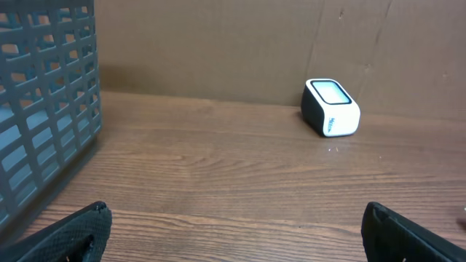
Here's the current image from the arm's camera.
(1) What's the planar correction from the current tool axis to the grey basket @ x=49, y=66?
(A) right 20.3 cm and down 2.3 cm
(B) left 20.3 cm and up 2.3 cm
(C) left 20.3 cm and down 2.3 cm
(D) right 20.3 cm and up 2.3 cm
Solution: B
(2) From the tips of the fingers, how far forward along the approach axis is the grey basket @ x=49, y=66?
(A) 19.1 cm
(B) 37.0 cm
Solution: A
